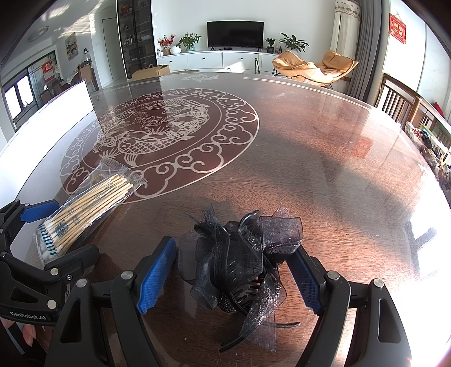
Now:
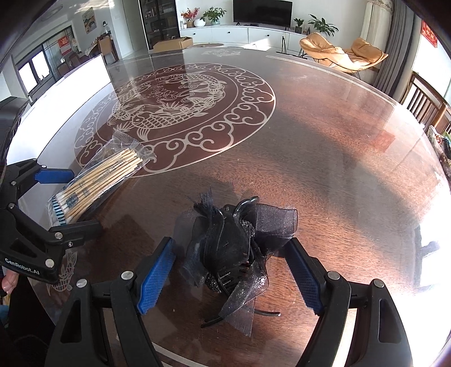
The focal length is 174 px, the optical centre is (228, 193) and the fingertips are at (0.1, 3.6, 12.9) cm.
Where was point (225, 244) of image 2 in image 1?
[233, 261]
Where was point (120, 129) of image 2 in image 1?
[107, 156]
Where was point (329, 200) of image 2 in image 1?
[324, 207]
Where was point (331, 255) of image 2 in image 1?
[336, 258]
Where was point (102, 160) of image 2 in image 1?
[90, 186]
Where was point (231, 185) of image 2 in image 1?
[227, 204]
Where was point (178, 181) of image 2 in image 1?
[172, 204]
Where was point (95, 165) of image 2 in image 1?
[84, 191]
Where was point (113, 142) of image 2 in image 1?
[101, 169]
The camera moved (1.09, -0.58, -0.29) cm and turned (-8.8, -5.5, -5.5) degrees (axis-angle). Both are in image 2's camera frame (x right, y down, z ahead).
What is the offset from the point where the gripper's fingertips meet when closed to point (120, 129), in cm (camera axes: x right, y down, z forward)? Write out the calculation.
In image 1: (107, 156)
Lens distortion: too large to triangulate
Depth ≈ 19.6 cm
Right of the camera ≈ -15.1 cm
Down from the camera ≈ -9.0 cm
Offset = (right, down, depth) - fingertips = (-15.1, -9.0, 19.6) - (0.1, 3.6, 12.9) = (-15.2, -12.6, 6.7) cm
Between the fingers? no
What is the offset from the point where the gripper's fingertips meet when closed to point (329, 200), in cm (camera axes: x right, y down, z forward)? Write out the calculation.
In image 1: (324, 207)
Lens distortion: large, but it has little effect on this depth
With the camera's turn undone = (324, 207) rotated by (8.8, 5.5, 5.5) degrees = (346, 191)
Disparity in x = 346 - 329 = 17 px
Pixels from centre = 346 - 228 = 118 px
Depth = (focal length · move right - pixels from centre · move ahead) / disparity = (174 · 1.09 - 118 · (-0.29)) / 17 = (189.66 - (-34.22)) / 17 = 223.88 / 17 = 13.2 cm
Right of the camera ≈ 8.6 cm
Down from the camera ≈ 0.6 cm
Offset = (right, down, depth) - fingertips = (8.6, 0.6, 13.2) - (0.1, 3.6, 12.9) = (8.5, -3.0, 0.3) cm
Between the fingers? no
